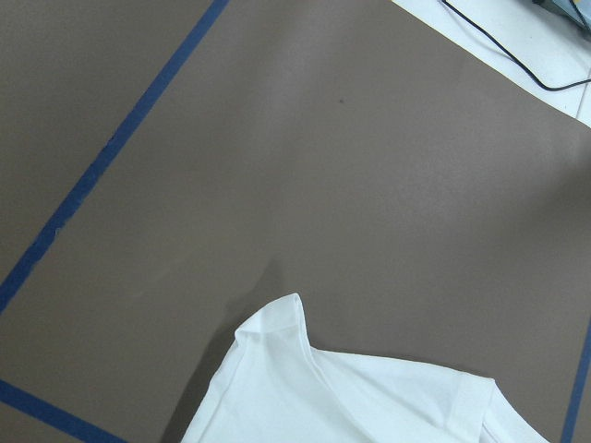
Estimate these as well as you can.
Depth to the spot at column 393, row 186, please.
About 33.8 cm
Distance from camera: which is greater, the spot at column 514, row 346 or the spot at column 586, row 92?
The spot at column 586, row 92
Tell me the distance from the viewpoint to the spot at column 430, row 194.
About 34.5 cm
